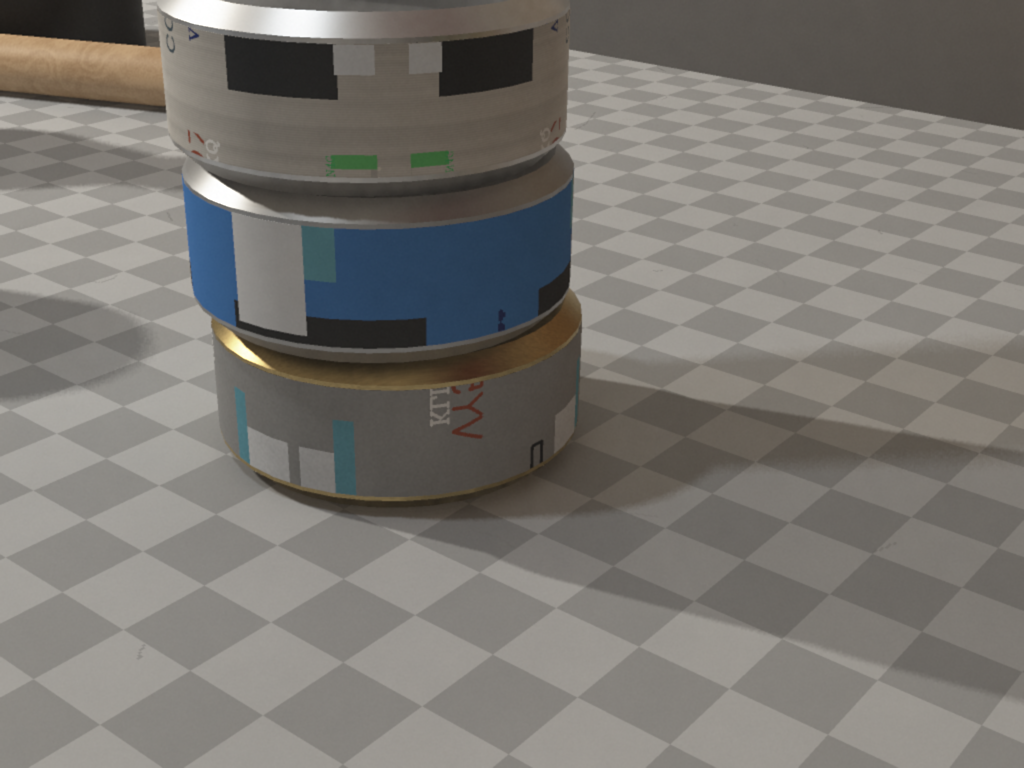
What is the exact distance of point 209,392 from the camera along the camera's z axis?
1.133 ft

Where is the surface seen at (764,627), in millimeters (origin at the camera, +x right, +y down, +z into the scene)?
(48, 46, 258)

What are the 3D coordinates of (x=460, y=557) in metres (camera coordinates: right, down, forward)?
(-0.010, 0.035, 0.278)

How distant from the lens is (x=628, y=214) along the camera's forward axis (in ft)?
1.569

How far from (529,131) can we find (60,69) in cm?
39.2

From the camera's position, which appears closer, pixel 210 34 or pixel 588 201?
pixel 210 34

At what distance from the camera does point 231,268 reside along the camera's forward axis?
0.907ft

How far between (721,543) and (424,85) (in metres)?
0.111

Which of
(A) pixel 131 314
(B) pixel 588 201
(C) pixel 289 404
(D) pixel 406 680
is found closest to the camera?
(D) pixel 406 680

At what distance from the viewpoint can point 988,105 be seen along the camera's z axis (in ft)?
10.372

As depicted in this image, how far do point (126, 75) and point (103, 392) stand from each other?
0.938 feet

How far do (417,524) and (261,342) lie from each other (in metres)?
0.050

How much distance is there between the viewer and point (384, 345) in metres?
0.273

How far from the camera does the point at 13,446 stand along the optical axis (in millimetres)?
318

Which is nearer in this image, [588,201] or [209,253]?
[209,253]

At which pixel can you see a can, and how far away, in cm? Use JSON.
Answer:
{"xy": [365, 91], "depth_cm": 25.1}

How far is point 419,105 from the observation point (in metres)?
0.254

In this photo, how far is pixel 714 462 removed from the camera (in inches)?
12.44
